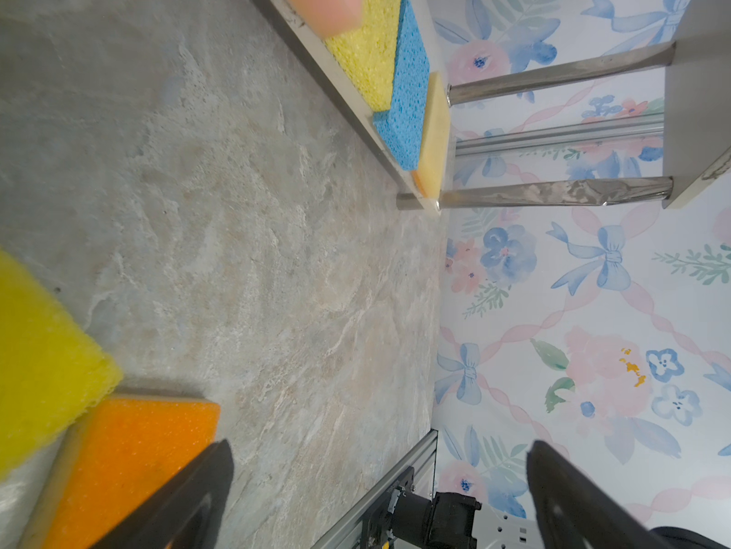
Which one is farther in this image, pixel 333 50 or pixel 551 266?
pixel 551 266

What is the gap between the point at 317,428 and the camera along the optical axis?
328 mm

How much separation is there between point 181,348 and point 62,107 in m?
0.127

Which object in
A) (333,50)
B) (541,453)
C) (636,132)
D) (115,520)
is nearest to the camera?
(541,453)

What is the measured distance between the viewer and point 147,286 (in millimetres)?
180

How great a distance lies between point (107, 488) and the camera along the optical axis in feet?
0.492

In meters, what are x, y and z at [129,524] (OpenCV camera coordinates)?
(-0.048, 0.048, 0.063)

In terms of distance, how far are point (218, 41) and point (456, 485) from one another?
892 millimetres

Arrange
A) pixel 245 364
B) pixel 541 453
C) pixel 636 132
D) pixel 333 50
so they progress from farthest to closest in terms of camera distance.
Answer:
1. pixel 636 132
2. pixel 245 364
3. pixel 333 50
4. pixel 541 453

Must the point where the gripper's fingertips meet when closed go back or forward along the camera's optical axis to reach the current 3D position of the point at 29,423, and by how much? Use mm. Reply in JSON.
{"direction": "forward", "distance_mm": 34}

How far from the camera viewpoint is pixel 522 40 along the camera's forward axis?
1.846 ft

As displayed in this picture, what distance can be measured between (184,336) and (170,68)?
0.150m

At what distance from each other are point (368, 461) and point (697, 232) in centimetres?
78.9

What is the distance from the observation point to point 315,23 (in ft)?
0.615

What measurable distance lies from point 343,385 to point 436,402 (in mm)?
522

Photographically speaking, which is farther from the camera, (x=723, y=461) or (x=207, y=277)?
(x=723, y=461)

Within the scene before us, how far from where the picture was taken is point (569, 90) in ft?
2.146

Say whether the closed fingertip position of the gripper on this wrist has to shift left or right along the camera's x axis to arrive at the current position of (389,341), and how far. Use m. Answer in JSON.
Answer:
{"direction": "right", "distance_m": 0.036}

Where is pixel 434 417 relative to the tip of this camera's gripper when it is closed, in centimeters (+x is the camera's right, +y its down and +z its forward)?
(18.2, 30.4, 70.8)

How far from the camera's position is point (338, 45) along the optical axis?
0.205 meters

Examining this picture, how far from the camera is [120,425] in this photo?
154 mm

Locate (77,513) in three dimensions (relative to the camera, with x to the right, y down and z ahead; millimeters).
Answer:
(-129, 101, 141)

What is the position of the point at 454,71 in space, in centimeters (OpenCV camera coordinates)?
(18.8, -39.8, 64.9)

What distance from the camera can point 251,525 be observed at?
25.3cm

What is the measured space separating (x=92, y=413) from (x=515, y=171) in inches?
36.05

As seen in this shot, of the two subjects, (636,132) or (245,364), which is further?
(636,132)

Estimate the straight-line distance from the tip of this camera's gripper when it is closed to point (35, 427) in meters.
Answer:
0.141
